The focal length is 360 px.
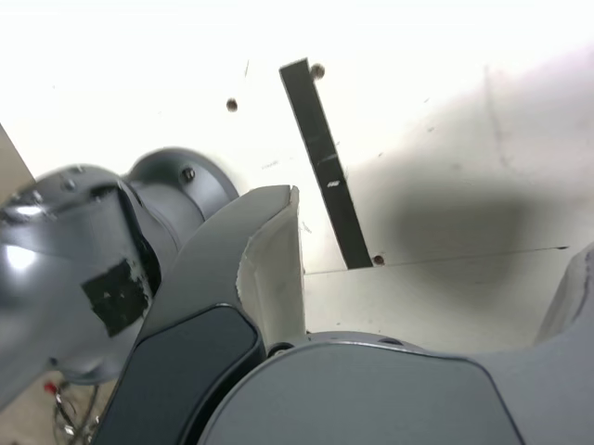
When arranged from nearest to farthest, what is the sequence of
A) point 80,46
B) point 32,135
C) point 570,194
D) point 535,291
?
point 570,194
point 535,291
point 80,46
point 32,135

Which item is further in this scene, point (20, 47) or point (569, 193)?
point (20, 47)

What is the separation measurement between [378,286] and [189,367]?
0.226 m

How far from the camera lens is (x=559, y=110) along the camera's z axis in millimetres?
187

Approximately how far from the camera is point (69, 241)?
185 mm

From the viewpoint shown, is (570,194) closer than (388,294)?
Yes

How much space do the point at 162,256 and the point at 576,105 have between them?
246mm

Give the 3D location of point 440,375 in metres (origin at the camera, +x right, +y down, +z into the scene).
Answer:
(0.022, 0.023, 0.054)

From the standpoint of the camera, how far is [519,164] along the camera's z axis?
20.5 cm

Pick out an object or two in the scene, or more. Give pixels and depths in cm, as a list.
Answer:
- strip (325,168): 24.4 cm

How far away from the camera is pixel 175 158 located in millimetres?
265

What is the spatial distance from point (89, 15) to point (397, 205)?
249 millimetres

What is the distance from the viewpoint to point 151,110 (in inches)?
10.55

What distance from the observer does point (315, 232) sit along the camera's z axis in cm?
27.0

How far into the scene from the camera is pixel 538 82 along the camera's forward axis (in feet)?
0.606

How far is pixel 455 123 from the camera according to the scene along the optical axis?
20.6 cm

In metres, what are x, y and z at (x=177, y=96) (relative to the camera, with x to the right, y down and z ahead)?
(-0.083, -0.090, 0.256)

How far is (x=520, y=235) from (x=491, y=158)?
2.12 inches
